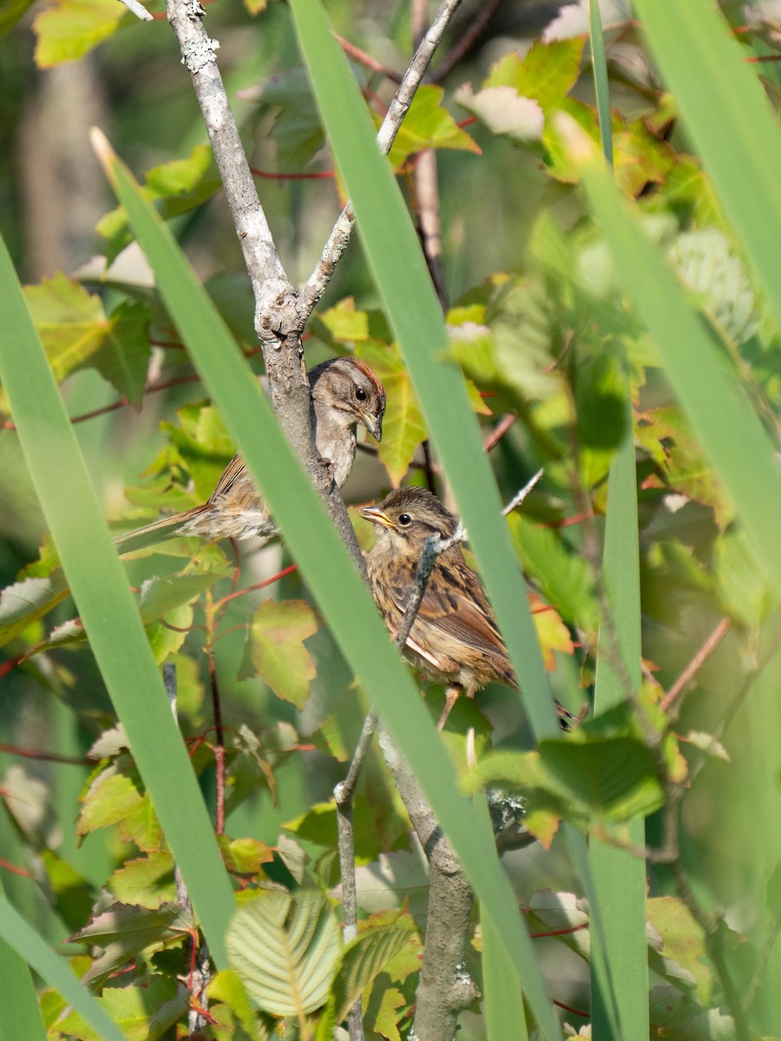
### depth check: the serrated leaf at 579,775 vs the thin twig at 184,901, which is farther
the thin twig

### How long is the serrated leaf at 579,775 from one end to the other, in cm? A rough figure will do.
about 6cm

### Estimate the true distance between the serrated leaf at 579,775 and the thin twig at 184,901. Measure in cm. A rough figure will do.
about 35cm

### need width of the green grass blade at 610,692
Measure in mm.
about 15mm

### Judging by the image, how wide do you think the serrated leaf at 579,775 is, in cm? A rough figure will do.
about 3cm

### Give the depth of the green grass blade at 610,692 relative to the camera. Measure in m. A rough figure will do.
about 0.61m

